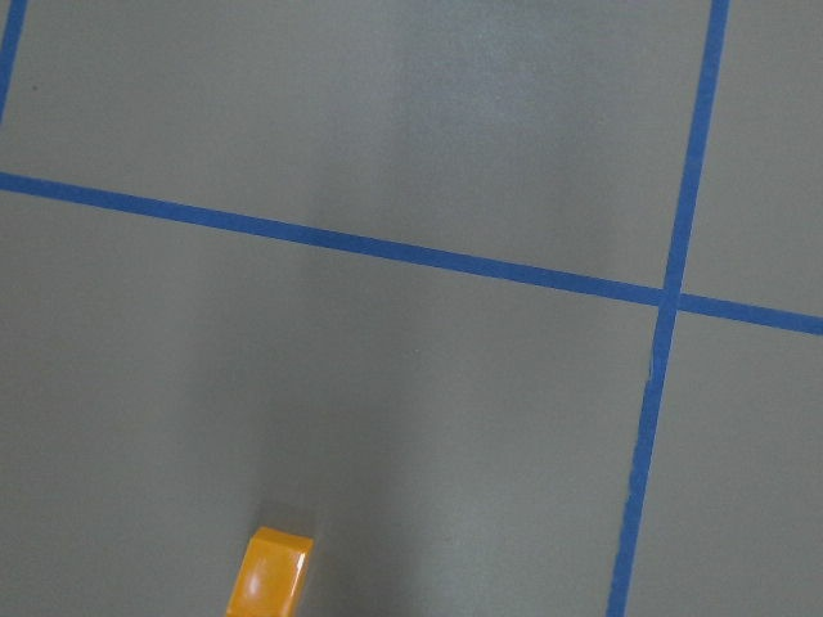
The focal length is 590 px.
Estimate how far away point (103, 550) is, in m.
0.33
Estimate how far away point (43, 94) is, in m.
0.34
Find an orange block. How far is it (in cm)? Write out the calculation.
Position in the image: (273, 571)
Edges: (240, 569), (301, 587)
Size in the image = √((301 - 240)² + (587 - 569)²) = 64 px
Real size ≈ 3.2 cm
Depth = focal length × real size / size in the image = 590 × 3.2 / 64 = 29.5 cm
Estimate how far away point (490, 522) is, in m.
0.33
